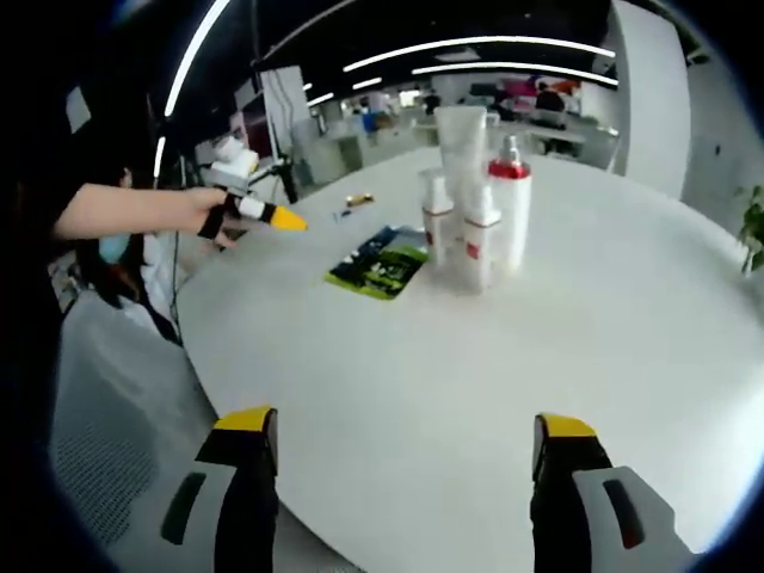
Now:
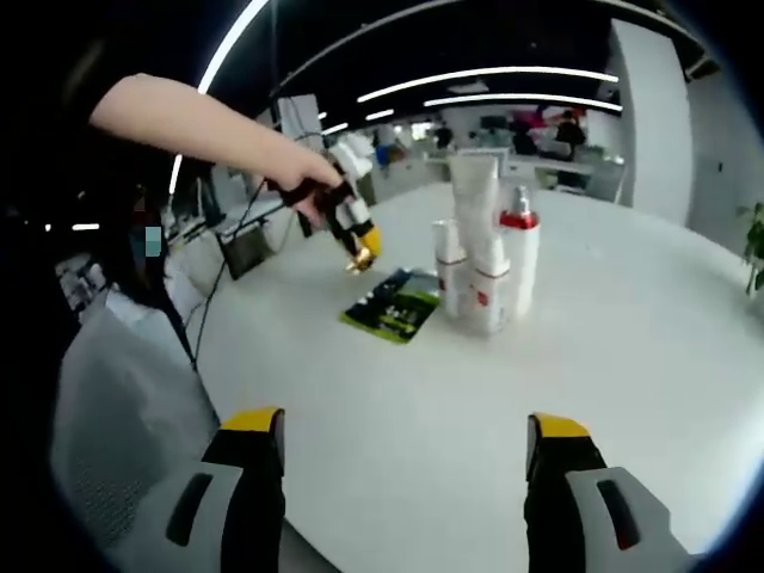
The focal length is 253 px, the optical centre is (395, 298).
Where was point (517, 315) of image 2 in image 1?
[508, 270]
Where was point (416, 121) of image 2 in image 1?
[404, 88]
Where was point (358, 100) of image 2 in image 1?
[344, 70]
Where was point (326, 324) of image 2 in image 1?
[310, 284]
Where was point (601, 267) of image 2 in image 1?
[594, 229]
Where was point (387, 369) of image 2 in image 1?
[373, 327]
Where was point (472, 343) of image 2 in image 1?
[461, 298]
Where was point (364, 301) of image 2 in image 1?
[349, 260]
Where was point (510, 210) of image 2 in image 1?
[499, 159]
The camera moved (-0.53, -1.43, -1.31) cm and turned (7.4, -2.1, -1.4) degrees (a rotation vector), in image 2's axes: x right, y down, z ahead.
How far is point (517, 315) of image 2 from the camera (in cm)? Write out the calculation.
Same point in image 1: (508, 270)
Lens distortion: too large to triangulate
Depth ≈ 27.1 cm
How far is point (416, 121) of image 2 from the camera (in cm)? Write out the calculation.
Same point in image 1: (404, 88)
Lens distortion: too large to triangulate
Depth ≈ 356.2 cm
